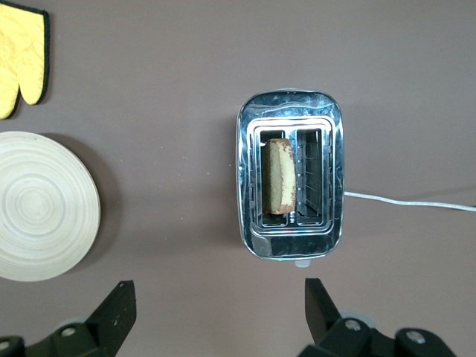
the bread sideways distance from gripper = 6.3 centimeters to the right
jaw tips to the bread forward along the gripper's pointing direction = 21.9 centimeters
gripper line to the bread, vertical (wrist cam) = 4.6 centimeters up
